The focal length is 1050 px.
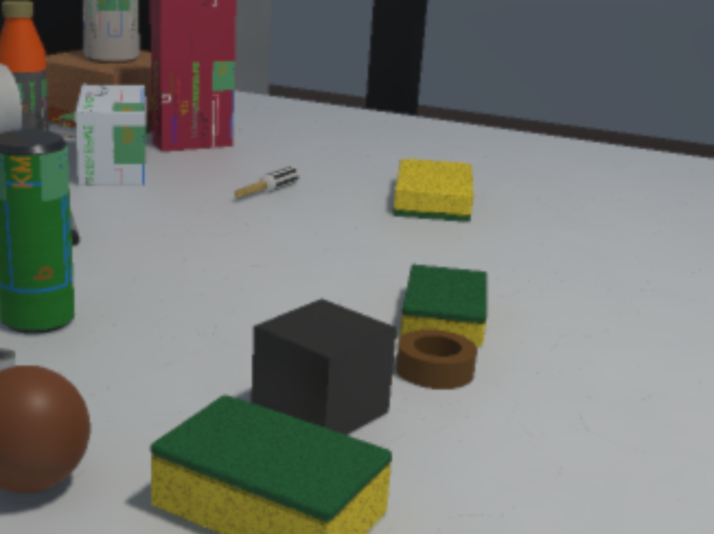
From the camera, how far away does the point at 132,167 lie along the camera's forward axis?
104.6 centimetres

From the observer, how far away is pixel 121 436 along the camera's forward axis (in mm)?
600

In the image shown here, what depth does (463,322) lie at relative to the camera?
0.745 m

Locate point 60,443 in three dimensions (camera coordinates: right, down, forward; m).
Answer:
(-0.148, 0.088, 0.514)

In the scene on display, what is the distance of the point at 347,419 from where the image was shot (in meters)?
0.616

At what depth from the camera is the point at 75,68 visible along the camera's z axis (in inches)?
49.16

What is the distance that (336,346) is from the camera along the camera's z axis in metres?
0.598

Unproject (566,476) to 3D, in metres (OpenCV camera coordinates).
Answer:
(0.117, 0.117, 0.599)

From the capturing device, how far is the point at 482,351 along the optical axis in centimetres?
74.5

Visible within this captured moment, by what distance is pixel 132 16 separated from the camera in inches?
49.89

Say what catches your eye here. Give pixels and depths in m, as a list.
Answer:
- box [193, 64]: 1.159 m
- can [110, 9]: 1.247 m
